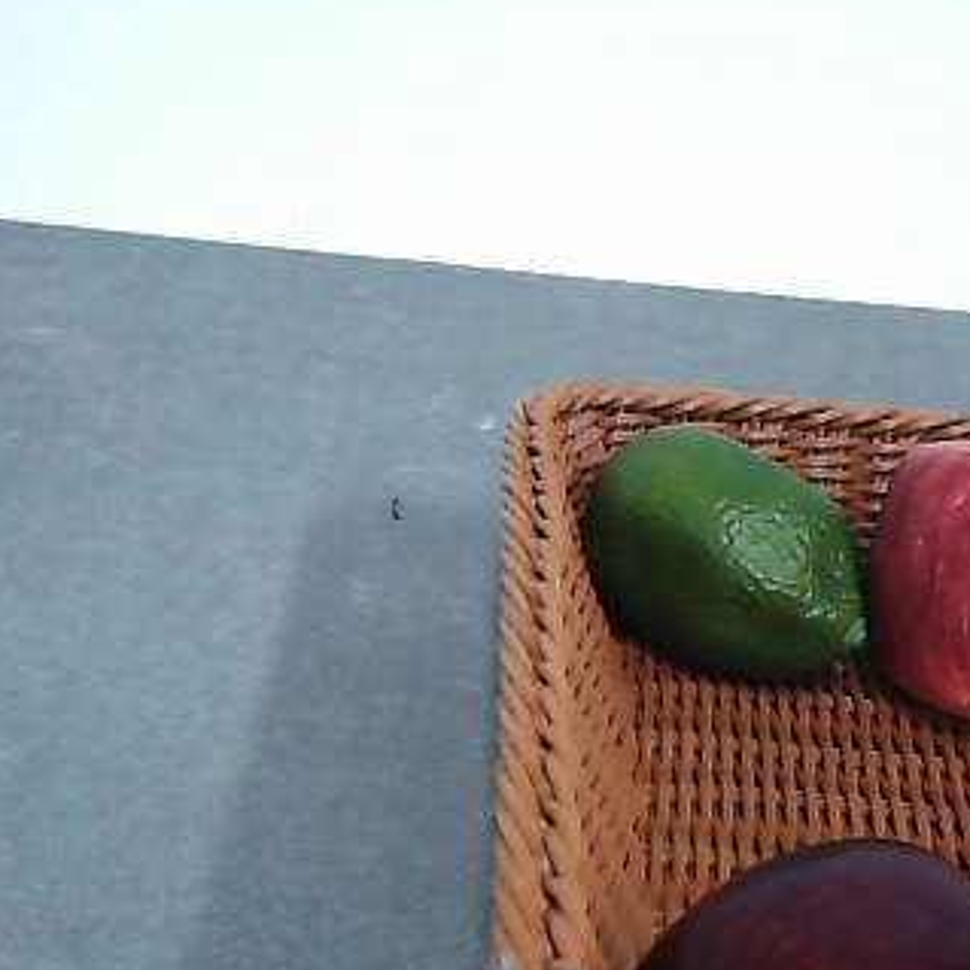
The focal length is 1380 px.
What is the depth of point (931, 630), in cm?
34.3
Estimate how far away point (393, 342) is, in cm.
60.8
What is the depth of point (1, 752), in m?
0.337
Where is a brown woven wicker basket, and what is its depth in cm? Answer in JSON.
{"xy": [649, 779], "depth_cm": 33.3}
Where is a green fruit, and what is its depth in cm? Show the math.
Location: (719, 551)
Edge pixels: (596, 487), (863, 639)
Size in pixels = sqrt((863 - 596)^2 + (639 - 487)^2) = 307 px
Physical size: about 8.1 cm
Depth = focal length * physical size / size in pixels = 1380 * 8.1 / 307 = 36.4 cm
